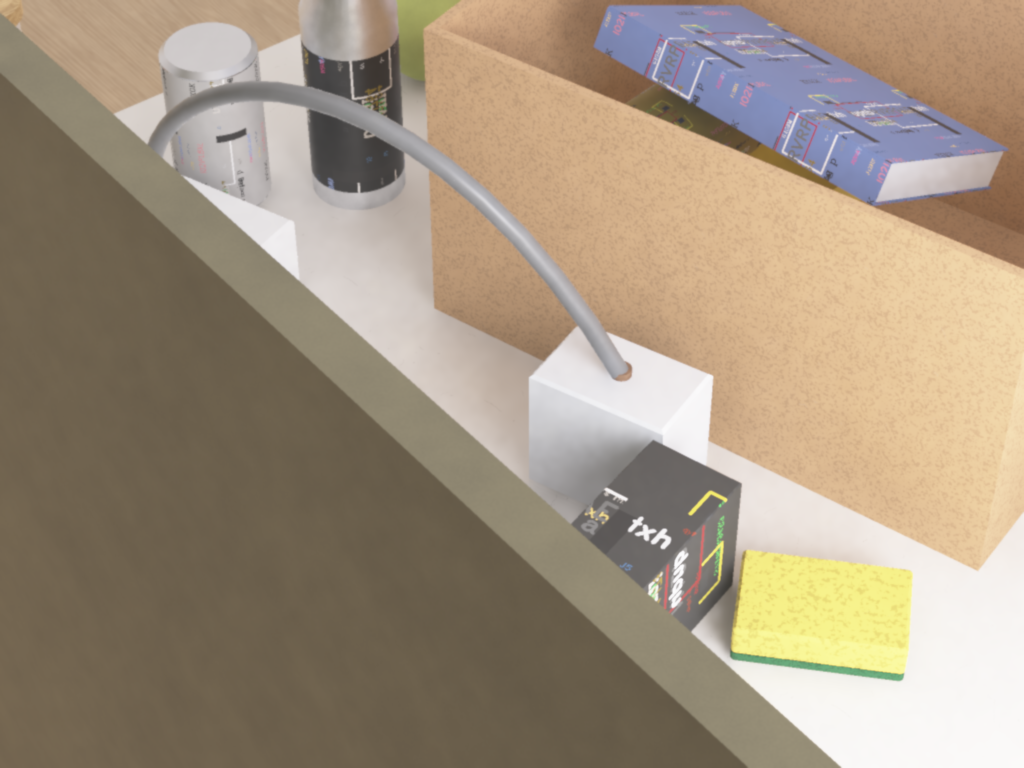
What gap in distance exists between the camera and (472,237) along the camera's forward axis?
1392mm

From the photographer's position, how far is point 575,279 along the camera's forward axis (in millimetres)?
1355

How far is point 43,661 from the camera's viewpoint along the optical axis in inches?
47.34

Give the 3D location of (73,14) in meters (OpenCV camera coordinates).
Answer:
(-0.636, -0.536, 3.195)

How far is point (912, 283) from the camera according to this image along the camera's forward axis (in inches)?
46.77

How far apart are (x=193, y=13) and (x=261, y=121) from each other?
1.758m

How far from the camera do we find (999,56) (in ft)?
4.707

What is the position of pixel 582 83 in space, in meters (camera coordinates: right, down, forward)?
(0.048, -0.203, 1.488)

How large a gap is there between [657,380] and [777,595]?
0.469 feet

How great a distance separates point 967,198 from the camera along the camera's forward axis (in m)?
1.519

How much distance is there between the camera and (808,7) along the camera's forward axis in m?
1.507

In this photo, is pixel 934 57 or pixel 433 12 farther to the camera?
pixel 433 12

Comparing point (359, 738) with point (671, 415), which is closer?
point (359, 738)

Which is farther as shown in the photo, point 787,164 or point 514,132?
point 787,164

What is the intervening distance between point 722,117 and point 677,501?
249 millimetres

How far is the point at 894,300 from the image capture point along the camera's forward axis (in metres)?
1.203

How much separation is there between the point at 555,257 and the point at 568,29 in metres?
0.177
